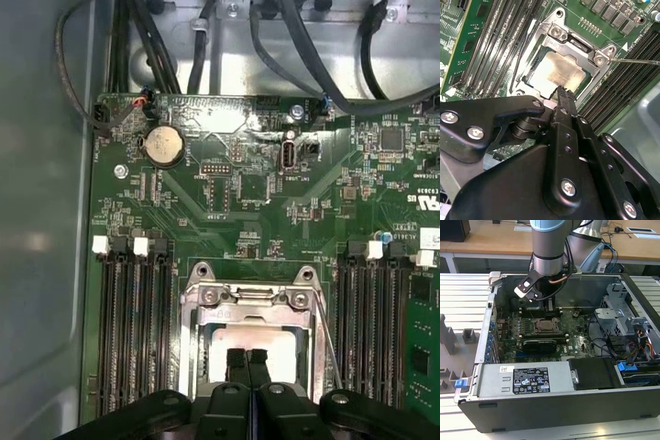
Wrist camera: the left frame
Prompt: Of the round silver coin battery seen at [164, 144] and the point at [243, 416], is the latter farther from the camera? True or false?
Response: false

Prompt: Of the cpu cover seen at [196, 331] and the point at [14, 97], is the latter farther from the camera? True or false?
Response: false

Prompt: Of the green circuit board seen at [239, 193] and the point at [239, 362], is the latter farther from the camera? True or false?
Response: false

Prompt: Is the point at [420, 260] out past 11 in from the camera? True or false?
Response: false

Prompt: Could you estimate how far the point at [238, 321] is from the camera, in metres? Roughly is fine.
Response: The camera is 0.18 m from the point at [238, 321].

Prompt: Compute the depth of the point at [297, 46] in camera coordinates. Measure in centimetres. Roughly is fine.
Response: 15 cm, roughly.

